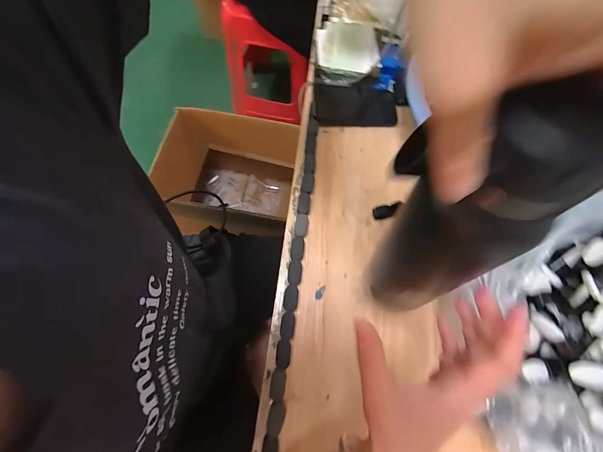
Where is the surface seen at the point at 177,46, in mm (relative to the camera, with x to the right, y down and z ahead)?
(-695, -1004, 1562)

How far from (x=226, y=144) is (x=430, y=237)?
37.49 inches

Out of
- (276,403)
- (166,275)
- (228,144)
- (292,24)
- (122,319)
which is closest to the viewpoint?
(122,319)

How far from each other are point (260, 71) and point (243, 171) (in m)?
0.675

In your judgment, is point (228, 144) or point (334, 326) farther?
point (228, 144)

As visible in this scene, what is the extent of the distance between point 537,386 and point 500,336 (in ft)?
0.784

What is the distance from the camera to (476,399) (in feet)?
0.592

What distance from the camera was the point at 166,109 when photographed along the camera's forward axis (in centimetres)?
179.6

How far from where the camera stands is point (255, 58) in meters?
1.562

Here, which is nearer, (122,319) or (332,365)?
(122,319)

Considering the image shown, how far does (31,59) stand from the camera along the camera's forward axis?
151 mm

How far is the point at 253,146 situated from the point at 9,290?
2.942 feet

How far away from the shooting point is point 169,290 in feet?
0.848

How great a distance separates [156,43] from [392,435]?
1.980m

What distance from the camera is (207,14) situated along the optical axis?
1.427 metres

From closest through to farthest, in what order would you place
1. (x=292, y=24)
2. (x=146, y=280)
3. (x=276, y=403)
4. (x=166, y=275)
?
(x=146, y=280)
(x=166, y=275)
(x=276, y=403)
(x=292, y=24)

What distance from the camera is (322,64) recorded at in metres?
0.532

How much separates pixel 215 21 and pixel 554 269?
5.749 ft

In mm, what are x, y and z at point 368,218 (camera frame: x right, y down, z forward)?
(112, -13, 467)

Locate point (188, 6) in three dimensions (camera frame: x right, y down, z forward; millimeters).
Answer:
(-569, -1102, 1401)

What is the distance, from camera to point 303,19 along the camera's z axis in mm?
830

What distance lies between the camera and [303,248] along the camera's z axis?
44.3 centimetres

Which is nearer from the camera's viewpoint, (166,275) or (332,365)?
(166,275)
